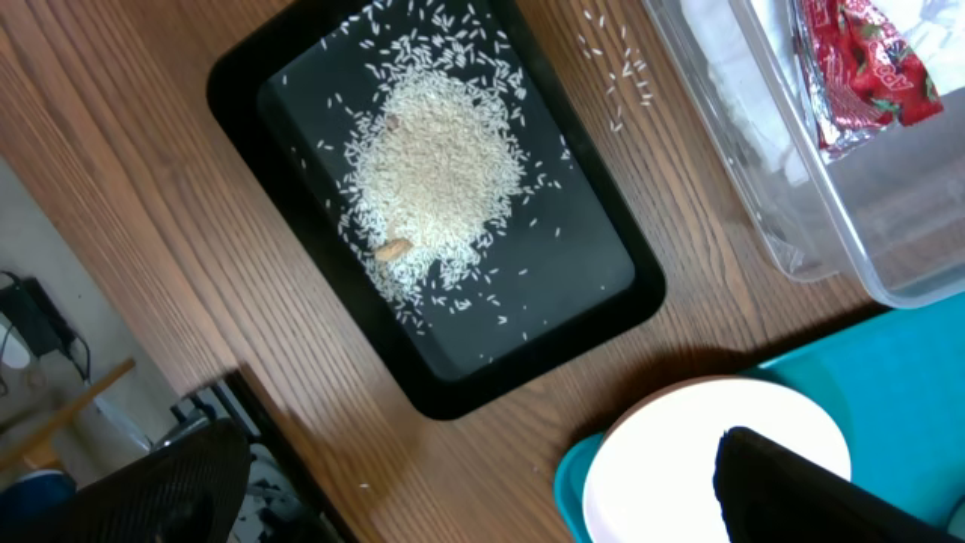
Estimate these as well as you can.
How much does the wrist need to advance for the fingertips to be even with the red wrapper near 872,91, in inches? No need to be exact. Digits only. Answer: 8
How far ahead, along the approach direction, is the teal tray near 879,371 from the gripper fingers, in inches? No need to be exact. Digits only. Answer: 8
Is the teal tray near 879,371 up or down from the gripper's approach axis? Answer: down
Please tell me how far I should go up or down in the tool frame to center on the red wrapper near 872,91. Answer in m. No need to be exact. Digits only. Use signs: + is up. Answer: 0.05
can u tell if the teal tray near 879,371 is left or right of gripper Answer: right
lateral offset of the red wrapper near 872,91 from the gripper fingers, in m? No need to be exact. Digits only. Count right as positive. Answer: 0.21
